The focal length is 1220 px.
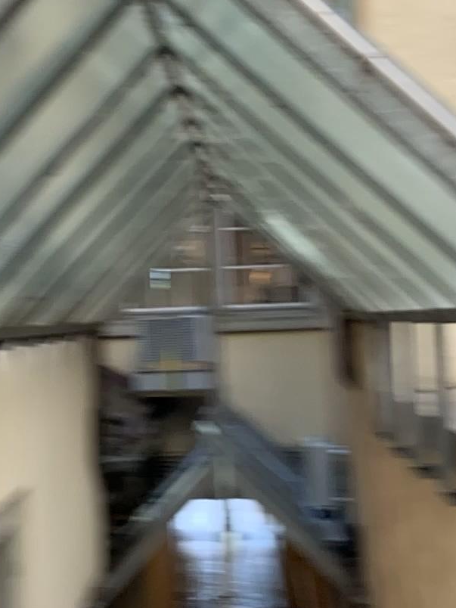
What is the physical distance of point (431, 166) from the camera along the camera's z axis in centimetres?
205

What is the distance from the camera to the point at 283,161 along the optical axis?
3271 mm

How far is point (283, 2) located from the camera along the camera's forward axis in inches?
80.3

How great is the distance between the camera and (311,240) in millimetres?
3758

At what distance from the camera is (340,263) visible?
3744 millimetres

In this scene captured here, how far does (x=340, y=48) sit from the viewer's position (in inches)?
80.3
